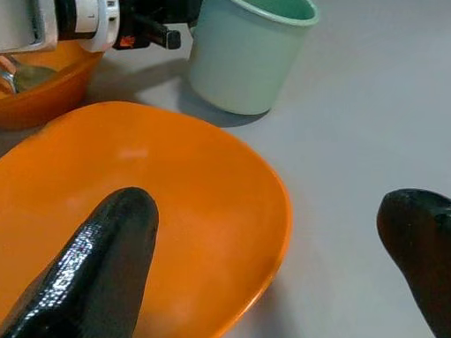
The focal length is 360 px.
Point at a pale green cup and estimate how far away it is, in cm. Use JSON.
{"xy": [256, 19], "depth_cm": 23.1}
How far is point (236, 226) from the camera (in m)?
0.207
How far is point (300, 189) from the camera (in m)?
0.226
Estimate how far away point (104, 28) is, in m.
0.224
